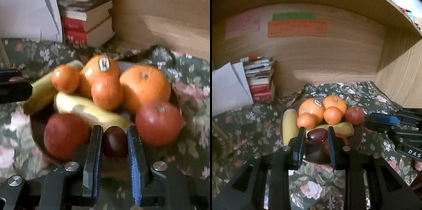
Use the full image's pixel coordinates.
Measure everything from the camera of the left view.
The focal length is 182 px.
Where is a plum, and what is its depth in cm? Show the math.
Position in the image: (115, 141)
Edge pixels: (115, 126), (115, 158)
Apparent size = 158 - 126 = 32 px
Physical size ~ 2.1 cm
Distance = focal length * physical size / apparent size = 182 * 2.1 / 32 = 11.9 cm
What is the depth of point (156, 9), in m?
0.347
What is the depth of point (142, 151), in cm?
9.0
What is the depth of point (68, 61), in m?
0.328
